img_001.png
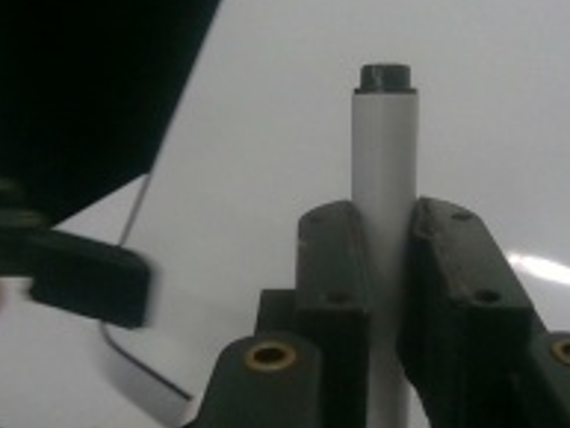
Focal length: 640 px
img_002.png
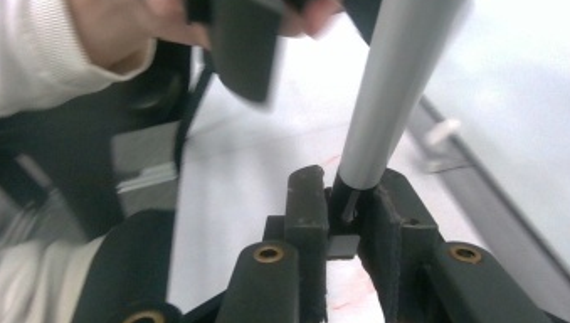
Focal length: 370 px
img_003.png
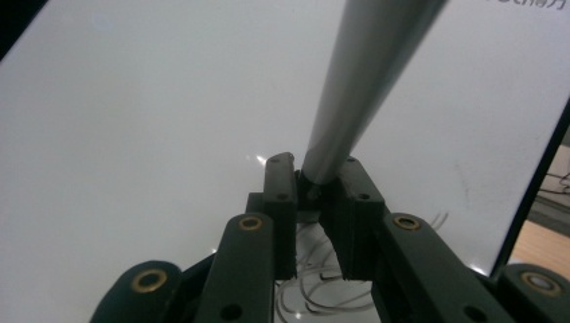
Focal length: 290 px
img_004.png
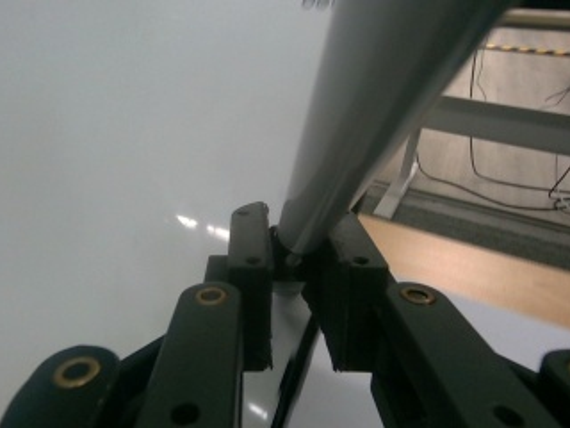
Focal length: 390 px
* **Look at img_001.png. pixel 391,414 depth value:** 10.9 cm.
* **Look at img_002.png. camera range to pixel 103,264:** 36.6 cm.
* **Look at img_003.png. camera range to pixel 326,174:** 8.6 cm.
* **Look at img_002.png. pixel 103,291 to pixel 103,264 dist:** 3.8 cm.
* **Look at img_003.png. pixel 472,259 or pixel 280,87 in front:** Pixel 472,259.
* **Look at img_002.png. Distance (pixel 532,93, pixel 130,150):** 168.9 cm.
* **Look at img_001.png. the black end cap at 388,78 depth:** 10.8 cm.
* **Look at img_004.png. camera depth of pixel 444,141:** 207.3 cm.
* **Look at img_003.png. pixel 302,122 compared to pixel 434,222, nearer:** Pixel 434,222.
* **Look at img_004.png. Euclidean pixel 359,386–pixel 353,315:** 19.5 cm.
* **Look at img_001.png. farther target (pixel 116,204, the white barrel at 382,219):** Pixel 116,204.
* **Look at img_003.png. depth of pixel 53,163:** 19.5 cm.
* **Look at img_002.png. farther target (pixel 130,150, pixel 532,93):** Pixel 130,150.
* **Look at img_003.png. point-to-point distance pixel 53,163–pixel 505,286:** 24.4 cm.
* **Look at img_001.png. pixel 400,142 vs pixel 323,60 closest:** Pixel 400,142.
